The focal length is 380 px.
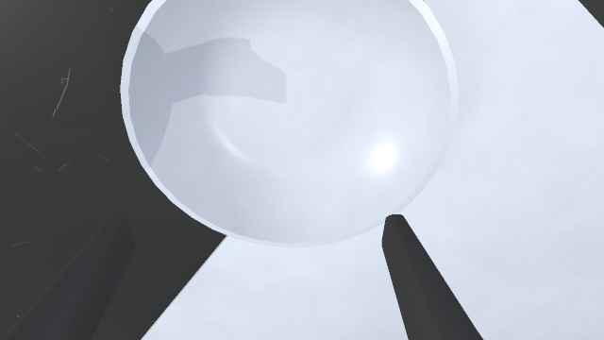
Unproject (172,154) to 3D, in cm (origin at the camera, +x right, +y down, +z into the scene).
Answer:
(-5.9, -0.7, 17.0)

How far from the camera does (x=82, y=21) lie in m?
0.16

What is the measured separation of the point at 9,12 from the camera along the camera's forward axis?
0.16m

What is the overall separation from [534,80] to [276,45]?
0.391 ft

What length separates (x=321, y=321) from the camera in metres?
0.28

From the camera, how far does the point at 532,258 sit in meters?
0.24

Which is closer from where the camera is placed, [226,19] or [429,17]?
[429,17]

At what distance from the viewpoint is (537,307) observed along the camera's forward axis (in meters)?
0.27

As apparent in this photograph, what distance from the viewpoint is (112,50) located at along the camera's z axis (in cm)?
16.9

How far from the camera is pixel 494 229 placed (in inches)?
8.86

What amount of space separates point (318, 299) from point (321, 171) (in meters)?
0.11

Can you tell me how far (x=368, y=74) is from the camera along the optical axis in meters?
0.17

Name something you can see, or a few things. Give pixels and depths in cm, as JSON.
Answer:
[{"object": "bowl", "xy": [290, 111], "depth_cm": 17.8}]

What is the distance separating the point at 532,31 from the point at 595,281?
0.19 metres

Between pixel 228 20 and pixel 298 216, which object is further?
pixel 298 216

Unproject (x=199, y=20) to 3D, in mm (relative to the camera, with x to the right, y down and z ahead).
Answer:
(-39, -57, 144)

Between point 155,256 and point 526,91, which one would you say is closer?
point 526,91

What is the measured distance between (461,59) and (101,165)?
7.42 inches
